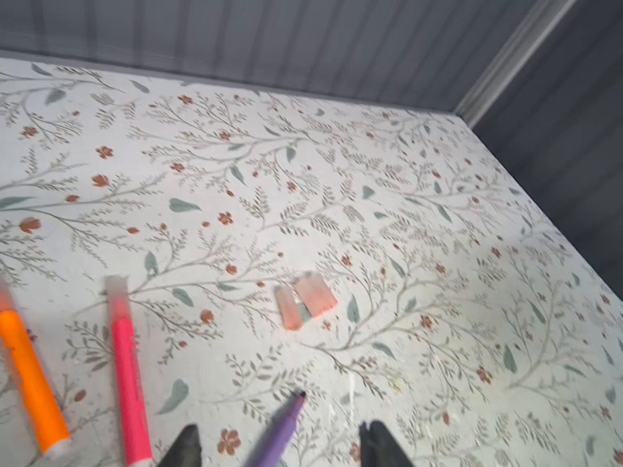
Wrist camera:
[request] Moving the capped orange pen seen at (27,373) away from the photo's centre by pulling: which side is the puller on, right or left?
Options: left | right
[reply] left
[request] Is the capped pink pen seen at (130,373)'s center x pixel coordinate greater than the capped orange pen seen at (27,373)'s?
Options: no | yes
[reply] yes
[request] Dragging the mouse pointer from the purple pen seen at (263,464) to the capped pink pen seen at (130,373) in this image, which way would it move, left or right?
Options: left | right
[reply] left
